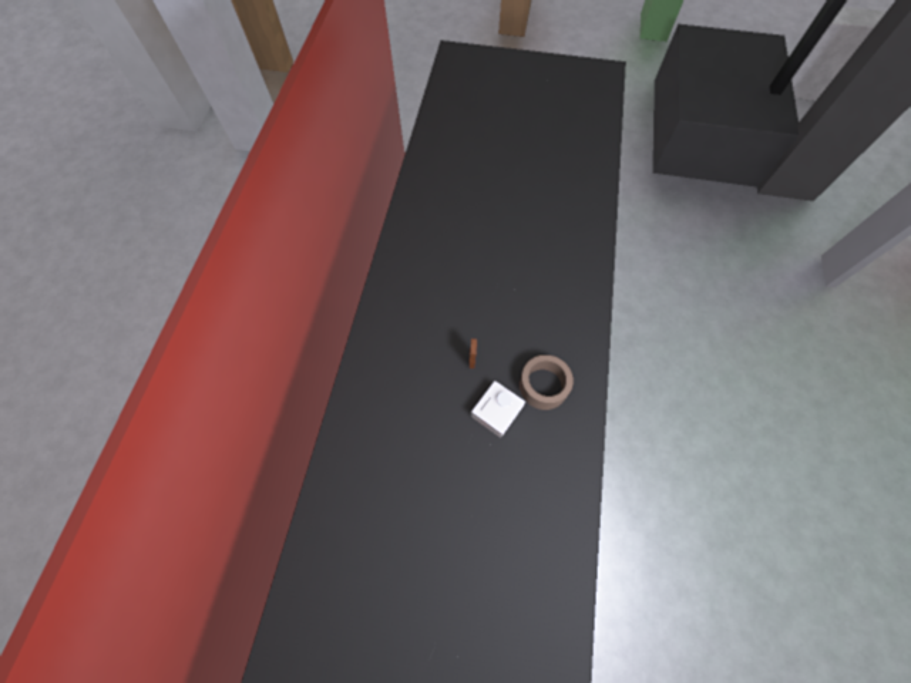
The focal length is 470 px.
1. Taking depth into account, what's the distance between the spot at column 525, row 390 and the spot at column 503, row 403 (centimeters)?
5.4 cm
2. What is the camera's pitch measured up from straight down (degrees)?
24°
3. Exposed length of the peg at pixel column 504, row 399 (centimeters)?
1.1 cm
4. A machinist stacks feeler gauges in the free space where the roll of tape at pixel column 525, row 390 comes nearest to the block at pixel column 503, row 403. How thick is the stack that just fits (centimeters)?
1.4 cm
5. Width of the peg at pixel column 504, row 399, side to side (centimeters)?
2.9 cm
